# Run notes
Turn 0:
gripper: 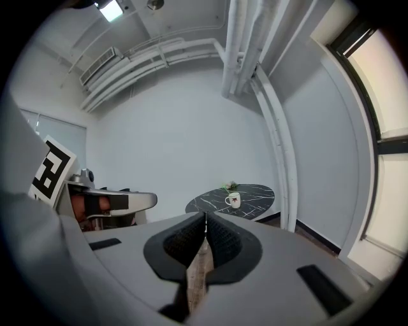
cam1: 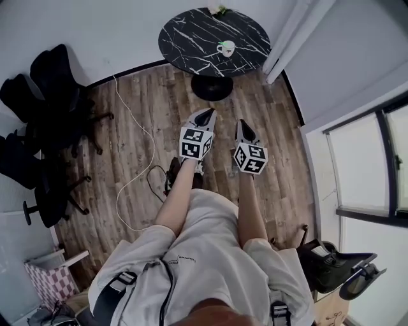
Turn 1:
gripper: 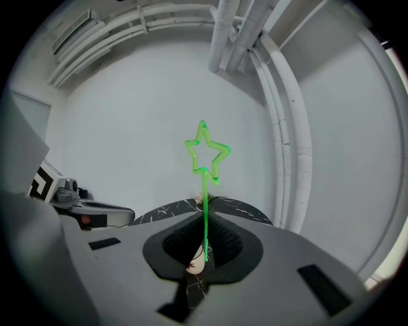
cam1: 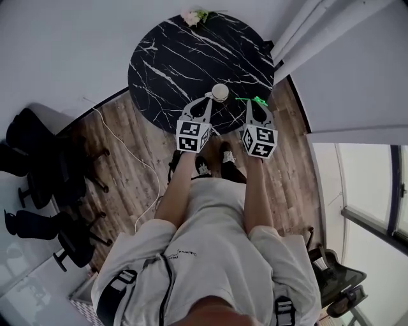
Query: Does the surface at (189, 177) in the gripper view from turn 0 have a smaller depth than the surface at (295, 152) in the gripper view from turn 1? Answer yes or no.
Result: no
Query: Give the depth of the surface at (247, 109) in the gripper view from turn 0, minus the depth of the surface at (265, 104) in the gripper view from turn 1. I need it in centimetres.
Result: 45cm
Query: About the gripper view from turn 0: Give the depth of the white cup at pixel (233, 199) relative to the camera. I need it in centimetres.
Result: about 64cm
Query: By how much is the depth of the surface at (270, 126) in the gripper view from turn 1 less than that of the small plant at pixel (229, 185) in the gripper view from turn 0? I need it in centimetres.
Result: 27cm
